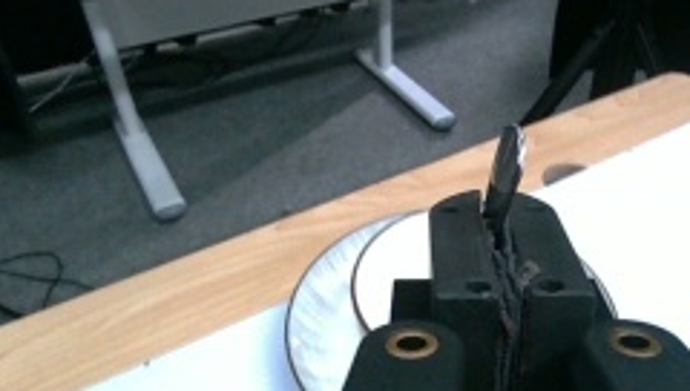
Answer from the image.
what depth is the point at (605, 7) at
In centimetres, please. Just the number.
146.9
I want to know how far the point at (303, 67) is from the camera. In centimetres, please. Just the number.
201.7
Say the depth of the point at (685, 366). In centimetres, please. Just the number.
6.4
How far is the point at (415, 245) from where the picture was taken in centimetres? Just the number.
33.4
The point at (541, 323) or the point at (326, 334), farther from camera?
point at (326, 334)
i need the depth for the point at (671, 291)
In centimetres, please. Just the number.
37.5
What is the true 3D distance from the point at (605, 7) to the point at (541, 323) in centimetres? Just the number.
159.1
